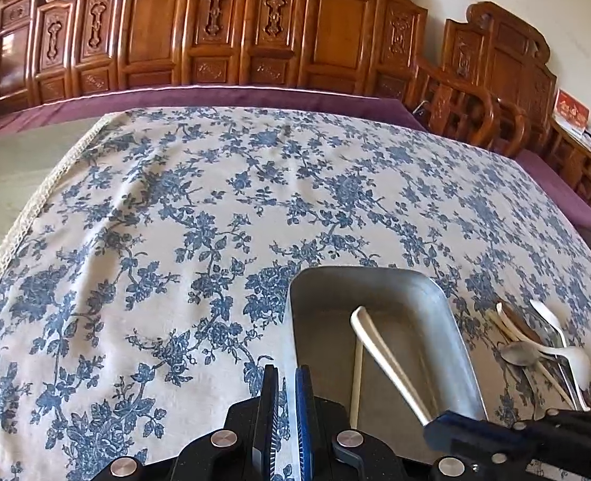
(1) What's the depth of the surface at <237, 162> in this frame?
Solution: 17.3 in
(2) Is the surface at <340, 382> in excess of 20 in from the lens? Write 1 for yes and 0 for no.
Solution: 0
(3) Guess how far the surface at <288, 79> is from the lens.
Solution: 45.7 in
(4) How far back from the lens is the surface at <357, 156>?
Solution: 19.9 in
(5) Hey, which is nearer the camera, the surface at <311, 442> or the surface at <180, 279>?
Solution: the surface at <311, 442>
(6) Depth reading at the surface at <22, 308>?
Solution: 8.7 in
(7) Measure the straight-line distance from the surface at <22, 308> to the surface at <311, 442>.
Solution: 11.9 in
